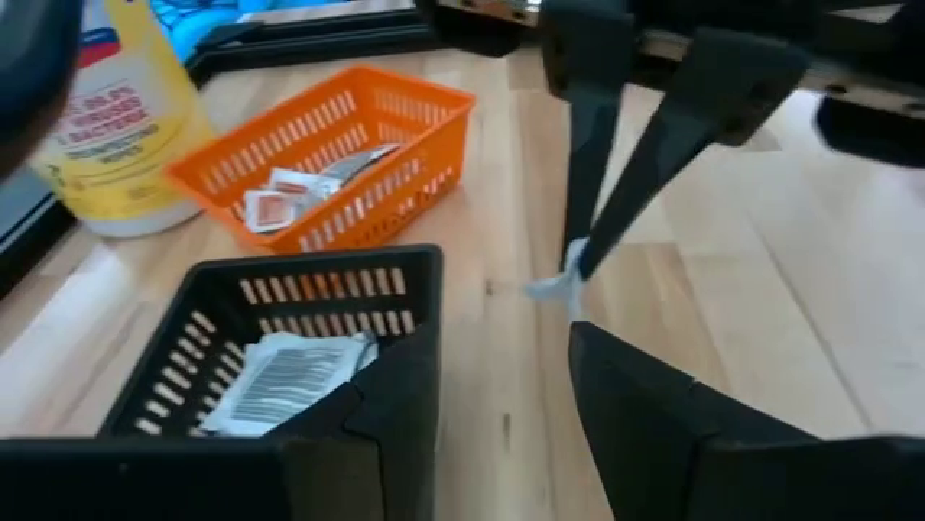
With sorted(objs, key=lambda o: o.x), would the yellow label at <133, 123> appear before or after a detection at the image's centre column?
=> Before.
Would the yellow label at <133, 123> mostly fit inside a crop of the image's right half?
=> No.
